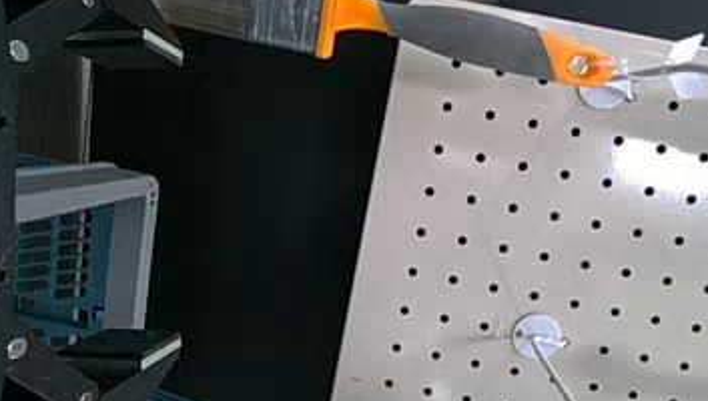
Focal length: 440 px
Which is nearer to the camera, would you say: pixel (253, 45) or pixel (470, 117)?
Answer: pixel (470, 117)
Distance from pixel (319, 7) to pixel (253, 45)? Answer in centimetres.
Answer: about 17cm
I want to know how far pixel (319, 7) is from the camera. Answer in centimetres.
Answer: about 21cm
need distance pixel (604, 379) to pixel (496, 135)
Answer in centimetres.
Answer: about 20cm
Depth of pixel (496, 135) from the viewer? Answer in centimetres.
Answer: about 29cm
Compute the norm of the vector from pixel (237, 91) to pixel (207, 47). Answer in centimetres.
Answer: about 4cm
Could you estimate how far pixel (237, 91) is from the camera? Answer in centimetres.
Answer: about 37cm
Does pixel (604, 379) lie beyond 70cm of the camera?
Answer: no
